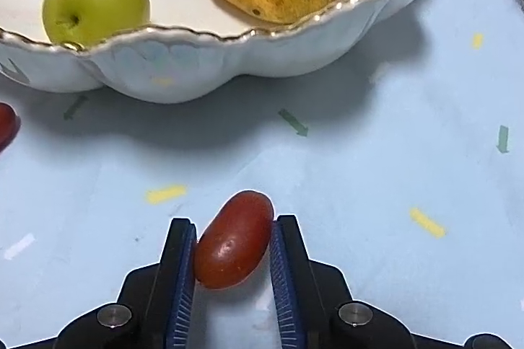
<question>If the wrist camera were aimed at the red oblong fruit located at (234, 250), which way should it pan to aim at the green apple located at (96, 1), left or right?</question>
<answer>left</answer>
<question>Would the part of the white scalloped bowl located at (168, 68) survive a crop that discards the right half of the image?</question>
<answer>yes</answer>
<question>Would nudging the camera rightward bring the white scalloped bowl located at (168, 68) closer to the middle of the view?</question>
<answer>no</answer>
